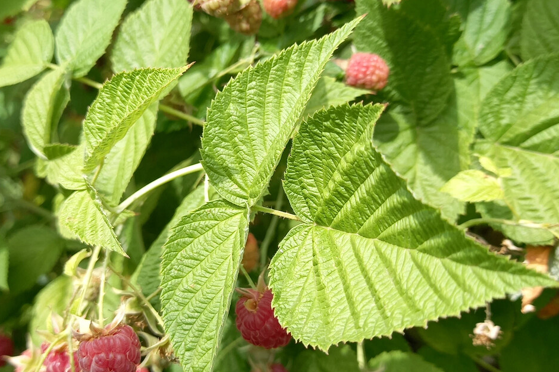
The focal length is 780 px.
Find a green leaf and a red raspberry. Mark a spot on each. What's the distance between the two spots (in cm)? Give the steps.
Green leaf: at (370, 244), depth: about 21.3 cm
Red raspberry: at (110, 358), depth: about 21.4 cm
Difference across the image: about 7.8 cm
Depth difference = 21.4 - 21.3 = 0.1 cm
Straight-line distance = sqrt(difference across the image^2 + depth difference^2) = sqrt(7.8^2 + 0.1^2) = 7.8 cm
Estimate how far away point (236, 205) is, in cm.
22.2
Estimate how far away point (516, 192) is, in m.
0.26
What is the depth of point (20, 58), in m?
0.32
